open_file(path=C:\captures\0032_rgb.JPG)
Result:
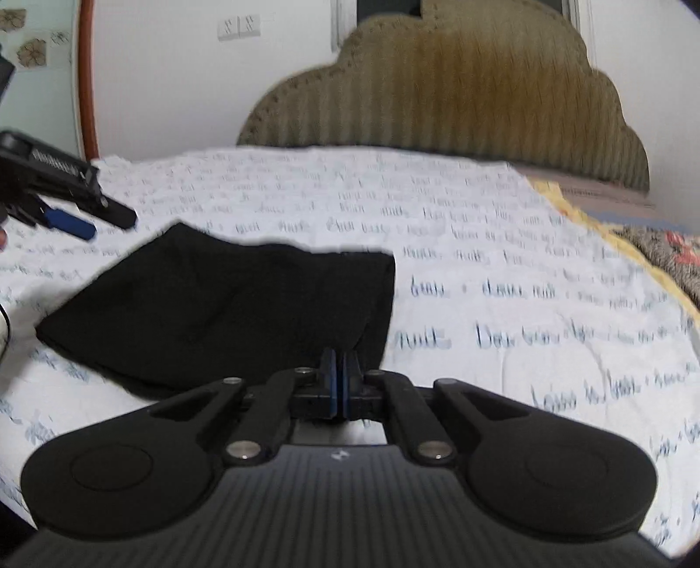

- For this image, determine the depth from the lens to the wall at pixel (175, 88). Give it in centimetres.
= 103.2
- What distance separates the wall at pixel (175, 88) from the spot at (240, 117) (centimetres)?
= 33.6
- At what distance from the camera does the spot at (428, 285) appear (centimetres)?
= 30.7
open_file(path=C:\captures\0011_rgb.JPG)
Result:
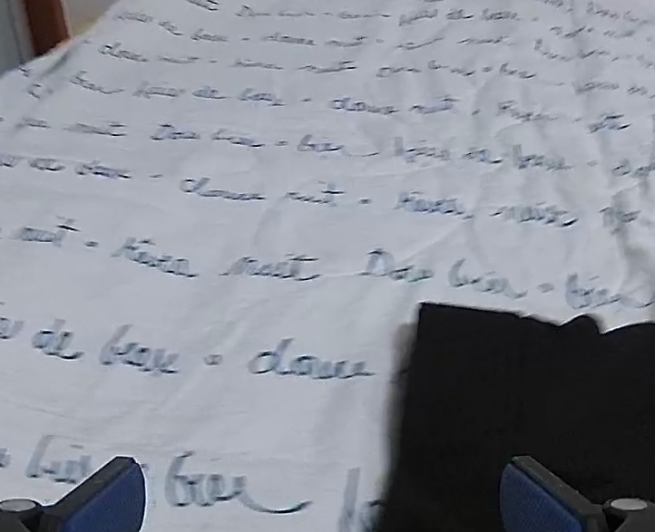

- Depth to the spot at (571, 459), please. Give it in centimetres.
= 23.5
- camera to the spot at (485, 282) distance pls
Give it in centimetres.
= 32.6
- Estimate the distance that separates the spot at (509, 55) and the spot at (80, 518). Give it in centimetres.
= 54.0
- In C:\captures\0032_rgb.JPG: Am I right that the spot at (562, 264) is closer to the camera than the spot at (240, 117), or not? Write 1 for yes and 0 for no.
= 1
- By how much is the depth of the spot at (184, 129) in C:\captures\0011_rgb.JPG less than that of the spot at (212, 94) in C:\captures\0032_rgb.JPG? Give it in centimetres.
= 60.6
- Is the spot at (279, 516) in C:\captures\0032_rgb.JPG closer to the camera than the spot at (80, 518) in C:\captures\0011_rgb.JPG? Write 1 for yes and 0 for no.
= 1
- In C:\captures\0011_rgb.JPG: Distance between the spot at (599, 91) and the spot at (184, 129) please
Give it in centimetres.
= 32.4
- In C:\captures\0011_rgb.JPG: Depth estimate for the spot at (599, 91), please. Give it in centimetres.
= 50.6
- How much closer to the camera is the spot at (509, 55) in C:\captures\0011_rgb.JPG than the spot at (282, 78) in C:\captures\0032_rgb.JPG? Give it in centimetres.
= 49.8
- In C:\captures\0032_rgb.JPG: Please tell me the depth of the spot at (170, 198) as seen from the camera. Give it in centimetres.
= 54.4
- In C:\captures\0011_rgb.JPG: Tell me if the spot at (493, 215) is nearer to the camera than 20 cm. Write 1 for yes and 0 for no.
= 0
